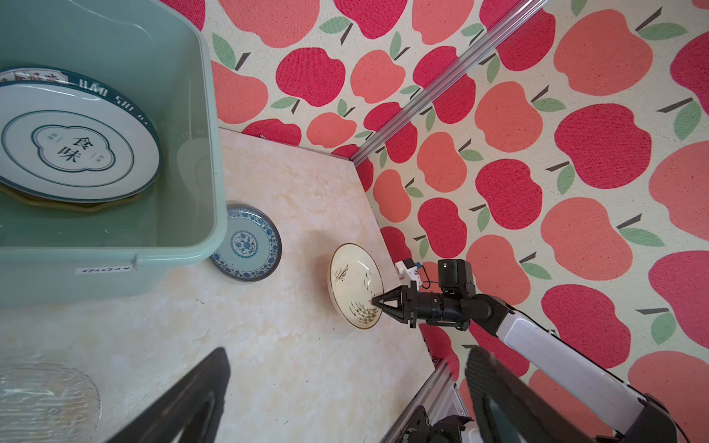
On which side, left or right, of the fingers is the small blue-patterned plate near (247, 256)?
Left, no doubt.
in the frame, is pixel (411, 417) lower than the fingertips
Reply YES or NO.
YES.
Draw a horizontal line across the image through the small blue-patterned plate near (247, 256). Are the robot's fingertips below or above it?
The robot's fingertips appear below the small blue-patterned plate near (247, 256) in the image.
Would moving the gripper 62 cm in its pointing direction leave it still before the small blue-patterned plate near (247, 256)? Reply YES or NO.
NO.
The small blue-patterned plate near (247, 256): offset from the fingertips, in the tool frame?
It's 19.1 cm to the left, 19.1 cm down and 33.9 cm forward in the gripper's frame.
